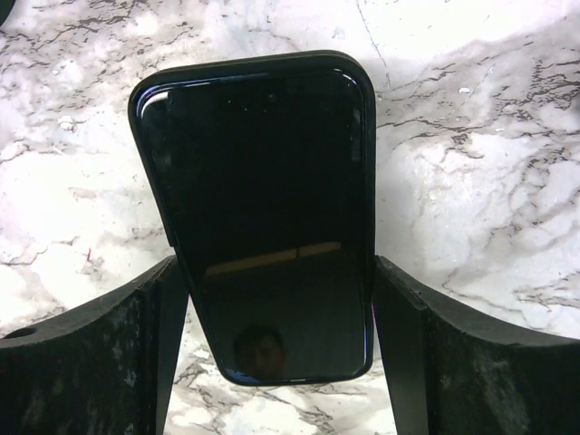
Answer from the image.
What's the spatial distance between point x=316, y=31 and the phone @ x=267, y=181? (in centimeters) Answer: ~6.1 cm
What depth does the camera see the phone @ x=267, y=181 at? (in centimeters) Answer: ~12.3 cm
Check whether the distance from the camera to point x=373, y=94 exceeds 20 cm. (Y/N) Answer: N
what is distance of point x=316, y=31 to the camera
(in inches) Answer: ~5.2 in
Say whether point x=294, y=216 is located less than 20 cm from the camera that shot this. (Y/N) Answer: Y
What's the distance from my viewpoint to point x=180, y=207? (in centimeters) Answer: ~12.7 cm
